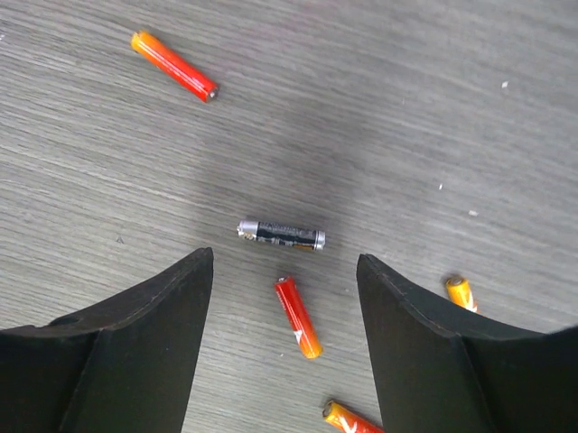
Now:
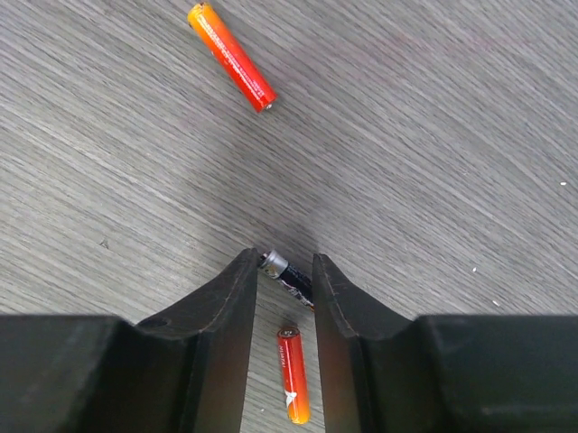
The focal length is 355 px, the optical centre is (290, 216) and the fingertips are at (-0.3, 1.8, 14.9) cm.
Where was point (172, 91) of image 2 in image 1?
[138, 107]
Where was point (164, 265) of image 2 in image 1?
[169, 246]
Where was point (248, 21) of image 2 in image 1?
[181, 34]
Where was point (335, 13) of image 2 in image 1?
[247, 4]
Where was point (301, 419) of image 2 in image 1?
[313, 354]
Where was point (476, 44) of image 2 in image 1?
out of view
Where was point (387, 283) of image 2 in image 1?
[360, 217]
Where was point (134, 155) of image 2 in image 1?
[123, 164]
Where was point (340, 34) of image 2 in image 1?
[256, 20]
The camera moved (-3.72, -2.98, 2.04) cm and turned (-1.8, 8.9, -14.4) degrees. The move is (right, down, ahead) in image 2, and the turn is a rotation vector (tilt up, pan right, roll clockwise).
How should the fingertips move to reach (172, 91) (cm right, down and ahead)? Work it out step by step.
Same point in image 1: (138, 107)
Lens distortion: small
Corrected for the turn = (138, 107) rotated by (1.8, -8.9, 14.4) degrees = (103, 41)
Shift in x = 103 - 172 = -69 px
Pixels from centre = 103 - 290 = -187 px
Depth = (focal length · move right - pixels from centre · move ahead) / shift = (355 · (-3.72) - (-187) · 2.04) / (-69) = (-1320.6 - (-381.48)) / (-69) = -939.12 / (-69) = 13.6 cm
Right of the camera = (x - centre x) · depth / focal length = (172 - 290) · 13.6 / 355 = -4.5 cm
Down from the camera = (y - centre y) · depth / focal length = (91 - 216) · 13.6 / 355 = -4.8 cm
From the fingertips = (right, down, depth) - fingertips = (-4.5, -4.8, 13.6) - (-0.3, 1.8, 14.9) = (-4.2, -6.6, -1.3) cm
Between the fingers? no
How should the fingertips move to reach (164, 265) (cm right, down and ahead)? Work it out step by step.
Same point in image 1: (169, 246)
Lens distortion: small
Corrected for the turn = (169, 246) rotated by (1.8, -8.9, 14.4) degrees = (102, 196)
Shift in y = 196 - 265 = -69 px
Pixels from centre = 196 - 216 = -20 px
Depth = (focal length · move down - pixels from centre · move ahead) / shift = (355 · (-2.98) - (-20) · 2.04) / (-69) = (-1057.9 - (-40.8)) / (-69) = -1017.1 / (-69) = 14.7 cm
Right of the camera = (x - centre x) · depth / focal length = (164 - 290) · 14.7 / 355 = -5.2 cm
Down from the camera = (y - centre y) · depth / focal length = (265 - 216) · 14.7 / 355 = 2.0 cm
From the fingertips = (right, down, depth) - fingertips = (-5.2, 2.0, 14.7) - (-0.3, 1.8, 14.9) = (-4.9, 0.2, -0.2) cm
Between the fingers? maybe
